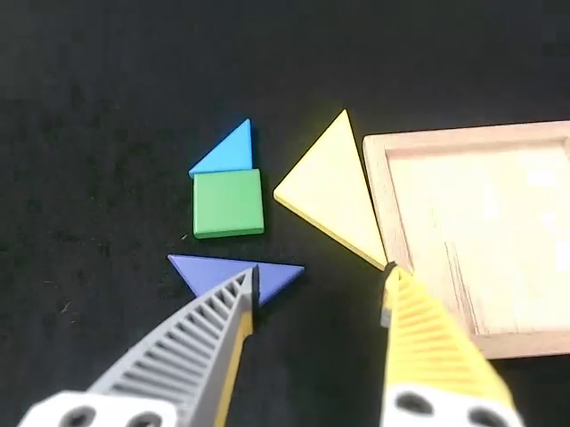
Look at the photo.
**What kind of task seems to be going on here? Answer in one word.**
Puzzle

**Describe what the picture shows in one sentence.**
A gripper with two ribbed fingers is above a black surface holding a few flat, colored shape pieces and a pale wooden tray.

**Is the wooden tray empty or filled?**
It looks empty

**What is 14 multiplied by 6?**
14 multiplied by 6 is 84.

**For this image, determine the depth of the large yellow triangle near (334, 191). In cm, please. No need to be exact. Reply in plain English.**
Roughly 21 centimetres from the viewpoint.

